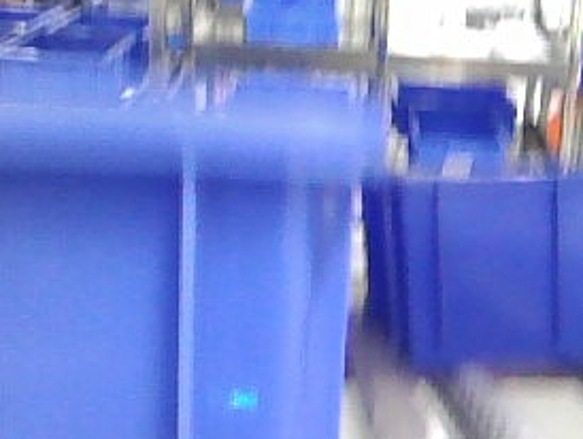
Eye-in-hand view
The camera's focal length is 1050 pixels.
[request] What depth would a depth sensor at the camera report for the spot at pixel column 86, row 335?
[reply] 25.7 centimetres
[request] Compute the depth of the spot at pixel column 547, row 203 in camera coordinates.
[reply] 81.6 centimetres
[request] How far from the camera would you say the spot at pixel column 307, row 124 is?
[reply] 24.8 centimetres
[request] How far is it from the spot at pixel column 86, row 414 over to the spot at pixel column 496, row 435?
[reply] 47.5 centimetres
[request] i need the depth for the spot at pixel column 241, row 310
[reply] 25.5 centimetres
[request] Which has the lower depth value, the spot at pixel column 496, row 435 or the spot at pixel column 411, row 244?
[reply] the spot at pixel column 496, row 435
